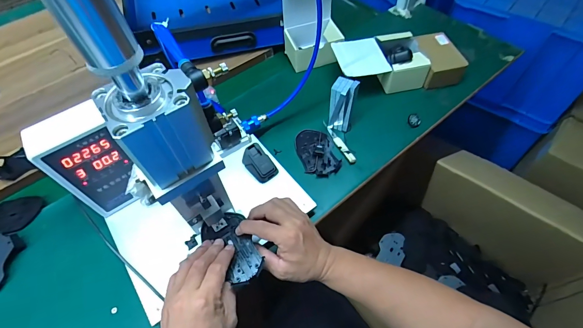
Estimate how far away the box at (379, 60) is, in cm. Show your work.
Edge pixels: (342, 72), (428, 58)
Actual span ≈ 19.4 cm
Span in pixels = sqrt((428 - 342)^2 + (72 - 58)^2) = 87 px
Focal length ≈ 310 px
Distance from the camera = focal length * actual span / span in pixels = 310 * 19.4 / 87 = 69.1 cm
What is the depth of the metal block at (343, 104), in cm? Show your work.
Edge pixels: (347, 78), (336, 130)
Actual span ≈ 10.5 cm
Span in pixels = sqrt((347 - 336)^2 + (130 - 78)^2) = 53 px
Distance from the camera = focal length * actual span / span in pixels = 310 * 10.5 / 53 = 61.4 cm
